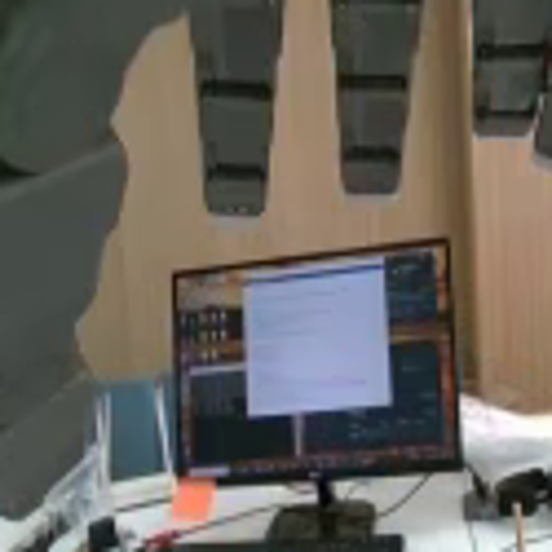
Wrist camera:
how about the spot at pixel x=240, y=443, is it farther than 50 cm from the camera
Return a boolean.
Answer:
true
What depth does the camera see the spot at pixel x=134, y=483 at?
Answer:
148.0 cm
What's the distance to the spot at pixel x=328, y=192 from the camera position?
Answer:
273.0 cm
